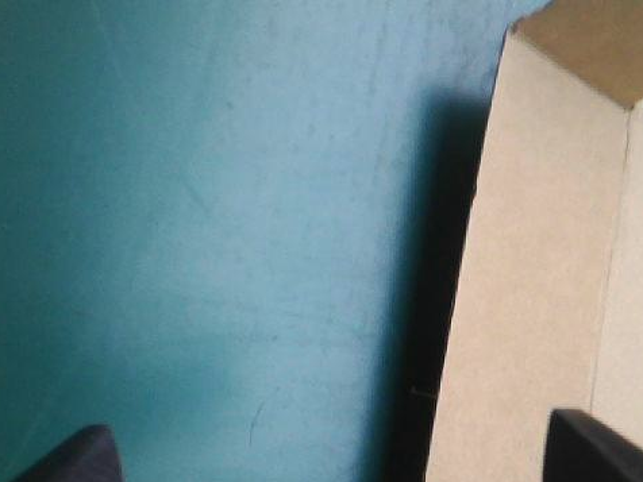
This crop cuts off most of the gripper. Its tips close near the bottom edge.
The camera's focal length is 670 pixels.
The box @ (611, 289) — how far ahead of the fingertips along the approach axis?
19.1 cm
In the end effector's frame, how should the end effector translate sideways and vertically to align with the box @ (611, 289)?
Right: 13.3 cm; down: 3.9 cm
